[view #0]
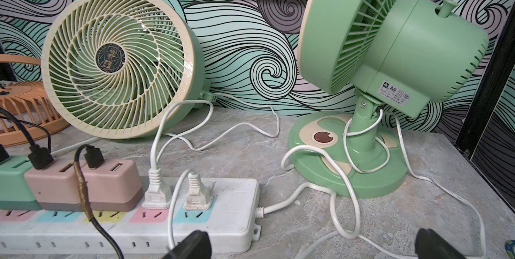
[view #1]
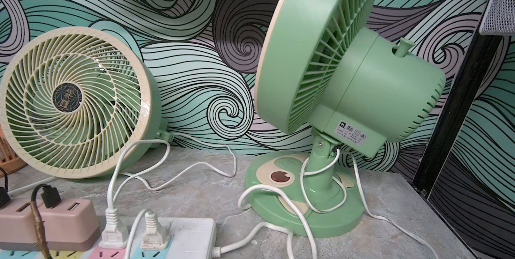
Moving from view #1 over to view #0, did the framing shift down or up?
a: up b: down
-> b
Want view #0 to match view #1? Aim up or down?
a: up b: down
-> a
